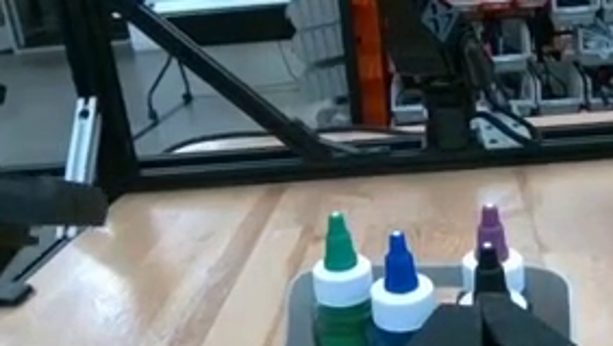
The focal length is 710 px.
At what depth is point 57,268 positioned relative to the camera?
624mm

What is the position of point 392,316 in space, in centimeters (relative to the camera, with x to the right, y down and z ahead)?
(3.6, 5.9, 28.8)

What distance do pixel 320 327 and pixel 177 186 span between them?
0.485m

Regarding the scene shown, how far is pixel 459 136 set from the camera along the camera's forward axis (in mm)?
717

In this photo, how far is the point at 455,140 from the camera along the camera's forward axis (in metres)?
0.720

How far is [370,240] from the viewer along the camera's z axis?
58.4 cm

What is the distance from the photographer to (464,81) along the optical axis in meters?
0.701

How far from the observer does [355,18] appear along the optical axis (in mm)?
2566

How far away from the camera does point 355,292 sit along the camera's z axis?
30.9 cm

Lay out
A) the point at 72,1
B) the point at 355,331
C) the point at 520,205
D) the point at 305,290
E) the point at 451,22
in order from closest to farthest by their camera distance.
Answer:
the point at 355,331 < the point at 305,290 < the point at 520,205 < the point at 451,22 < the point at 72,1

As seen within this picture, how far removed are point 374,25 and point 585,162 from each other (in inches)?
75.10

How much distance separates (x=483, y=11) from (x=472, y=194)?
1.718 m

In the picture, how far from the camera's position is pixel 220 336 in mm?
475

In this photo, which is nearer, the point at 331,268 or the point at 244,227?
the point at 331,268

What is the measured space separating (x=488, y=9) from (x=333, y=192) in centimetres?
169.2

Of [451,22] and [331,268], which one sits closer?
[331,268]

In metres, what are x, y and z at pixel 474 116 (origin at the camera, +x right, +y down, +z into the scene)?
(0.178, -0.059, 0.727)

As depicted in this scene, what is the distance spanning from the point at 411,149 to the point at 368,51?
6.134 feet

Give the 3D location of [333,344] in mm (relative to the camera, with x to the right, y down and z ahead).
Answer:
(13, 77, 317)

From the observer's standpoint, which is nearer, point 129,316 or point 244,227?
point 129,316

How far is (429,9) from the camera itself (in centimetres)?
65.7

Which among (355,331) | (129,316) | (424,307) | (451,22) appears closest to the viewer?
(424,307)

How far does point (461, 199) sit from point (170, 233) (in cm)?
26.8
